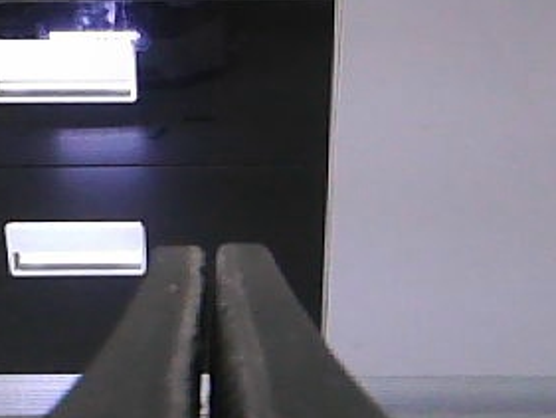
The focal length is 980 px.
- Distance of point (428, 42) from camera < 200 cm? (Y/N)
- Y
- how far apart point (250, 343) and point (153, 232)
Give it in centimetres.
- 108.3 cm
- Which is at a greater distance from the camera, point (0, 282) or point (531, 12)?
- point (0, 282)
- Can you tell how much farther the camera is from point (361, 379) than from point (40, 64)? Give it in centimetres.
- 27.6 cm
